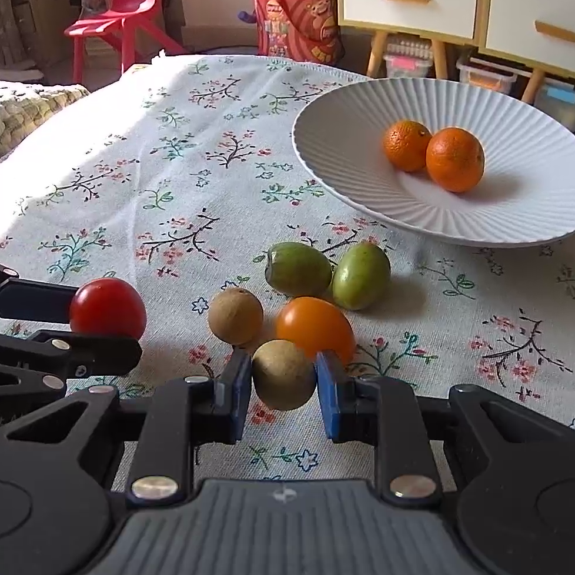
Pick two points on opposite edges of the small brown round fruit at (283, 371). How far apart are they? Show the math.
Real size ≈ 2.2 cm
Edge pixels: (282, 339), (285, 411)
Size in the image = √((285 − 282)² + (411 − 339)²) = 72 px
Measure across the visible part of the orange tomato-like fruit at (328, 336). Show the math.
Real size ≈ 3.7 cm
Edge pixels: (282, 308), (355, 352)
Size in the image = √((355 − 282)² + (352 − 308)²) = 85 px
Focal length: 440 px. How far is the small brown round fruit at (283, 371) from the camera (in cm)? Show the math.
Distance from the camera = focal length × real size ÷ size in the image = 440 × 2.2 ÷ 72 = 13.4 cm
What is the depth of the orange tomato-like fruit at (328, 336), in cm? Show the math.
Distance from the camera = focal length × real size ÷ size in the image = 440 × 3.7 ÷ 85 = 19.2 cm
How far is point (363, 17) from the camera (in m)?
1.034
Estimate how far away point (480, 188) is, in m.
0.274
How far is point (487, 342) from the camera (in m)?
0.193
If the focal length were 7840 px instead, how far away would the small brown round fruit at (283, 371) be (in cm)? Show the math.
Distance from the camera = focal length × real size ÷ size in the image = 7840 × 2.2 ÷ 72 = 239.6 cm
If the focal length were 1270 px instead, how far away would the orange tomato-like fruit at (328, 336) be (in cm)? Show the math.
Distance from the camera = focal length × real size ÷ size in the image = 1270 × 3.7 ÷ 85 = 55.3 cm
